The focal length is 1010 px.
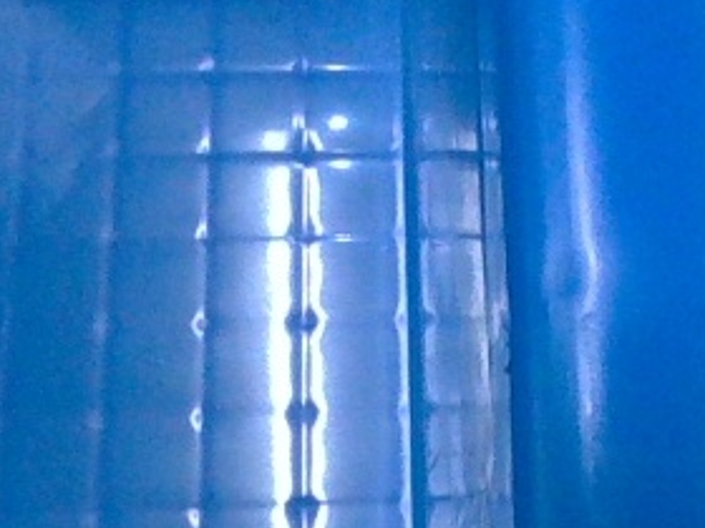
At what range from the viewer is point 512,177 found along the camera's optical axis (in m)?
0.073

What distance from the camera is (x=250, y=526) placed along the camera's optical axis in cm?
21.6

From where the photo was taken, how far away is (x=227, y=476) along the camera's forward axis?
22.0cm

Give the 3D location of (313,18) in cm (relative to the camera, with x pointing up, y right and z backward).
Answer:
(5.9, -0.9, -25.6)

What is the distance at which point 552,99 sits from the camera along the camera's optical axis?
0.239 ft

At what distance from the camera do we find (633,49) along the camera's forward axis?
7.3cm

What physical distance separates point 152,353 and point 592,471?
0.176m

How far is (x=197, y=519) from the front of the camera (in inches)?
8.53

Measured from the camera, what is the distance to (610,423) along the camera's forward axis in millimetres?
65

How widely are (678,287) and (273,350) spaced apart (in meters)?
0.169

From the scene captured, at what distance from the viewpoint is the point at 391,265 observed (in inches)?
9.29

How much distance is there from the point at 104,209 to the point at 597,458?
193mm

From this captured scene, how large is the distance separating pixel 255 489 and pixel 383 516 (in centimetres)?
2.8

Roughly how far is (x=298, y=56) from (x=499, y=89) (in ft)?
0.597

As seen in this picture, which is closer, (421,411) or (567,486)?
(567,486)

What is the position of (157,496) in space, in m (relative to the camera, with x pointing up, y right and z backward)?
(-0.050, -0.041, -0.219)

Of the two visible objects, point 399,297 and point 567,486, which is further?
point 399,297

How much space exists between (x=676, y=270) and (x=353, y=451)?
160 millimetres

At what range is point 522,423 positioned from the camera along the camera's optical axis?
6.8 centimetres

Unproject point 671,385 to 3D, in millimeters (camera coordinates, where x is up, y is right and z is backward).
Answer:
(-8, 21, -65)
